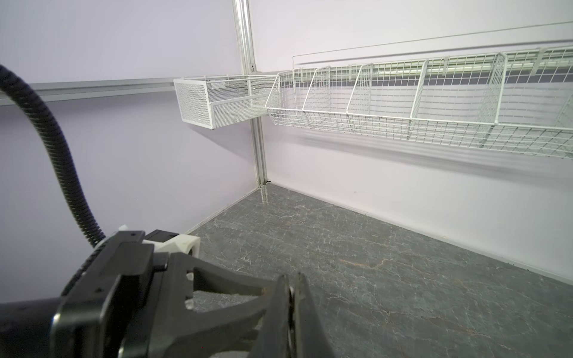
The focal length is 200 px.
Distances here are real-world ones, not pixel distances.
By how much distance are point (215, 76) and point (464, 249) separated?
798 mm

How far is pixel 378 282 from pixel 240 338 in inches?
15.50

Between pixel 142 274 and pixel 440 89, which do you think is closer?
pixel 142 274

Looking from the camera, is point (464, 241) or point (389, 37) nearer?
point (389, 37)

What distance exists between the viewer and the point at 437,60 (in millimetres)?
406

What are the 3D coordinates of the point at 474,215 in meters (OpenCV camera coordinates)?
(0.444, 0.097, 0.481)

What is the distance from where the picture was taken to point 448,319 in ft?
1.149

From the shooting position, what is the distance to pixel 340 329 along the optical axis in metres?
0.348

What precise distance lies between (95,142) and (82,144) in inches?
0.85

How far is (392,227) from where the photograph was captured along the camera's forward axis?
0.562 m

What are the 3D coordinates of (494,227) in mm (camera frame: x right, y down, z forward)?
(475, 121, 465)

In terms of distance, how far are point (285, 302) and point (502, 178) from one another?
589 millimetres

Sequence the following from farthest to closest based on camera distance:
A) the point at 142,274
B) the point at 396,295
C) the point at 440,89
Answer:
1. the point at 440,89
2. the point at 396,295
3. the point at 142,274

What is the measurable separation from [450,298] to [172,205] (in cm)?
69.4

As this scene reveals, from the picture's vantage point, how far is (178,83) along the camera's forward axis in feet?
1.669

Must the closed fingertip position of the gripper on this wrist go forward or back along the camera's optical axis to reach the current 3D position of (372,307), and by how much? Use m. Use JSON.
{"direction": "forward", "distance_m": 0.282}

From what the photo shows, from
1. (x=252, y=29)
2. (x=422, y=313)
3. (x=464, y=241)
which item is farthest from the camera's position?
(x=252, y=29)

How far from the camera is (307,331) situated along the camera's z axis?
0.062 meters

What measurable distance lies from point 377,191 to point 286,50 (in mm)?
488

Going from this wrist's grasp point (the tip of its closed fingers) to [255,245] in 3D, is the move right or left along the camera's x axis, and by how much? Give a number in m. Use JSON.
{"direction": "left", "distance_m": 0.090}

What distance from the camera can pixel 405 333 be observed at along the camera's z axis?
0.337 meters

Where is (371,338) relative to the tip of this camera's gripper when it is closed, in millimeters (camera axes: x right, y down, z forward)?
(136, 208, 240)

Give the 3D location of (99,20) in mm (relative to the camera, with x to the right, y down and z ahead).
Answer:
(-388, -290, 410)

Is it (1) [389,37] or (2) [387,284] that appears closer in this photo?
(2) [387,284]

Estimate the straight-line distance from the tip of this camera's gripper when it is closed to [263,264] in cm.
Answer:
41.9

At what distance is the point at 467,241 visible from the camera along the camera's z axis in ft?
1.640

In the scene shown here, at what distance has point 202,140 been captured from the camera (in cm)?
63.7
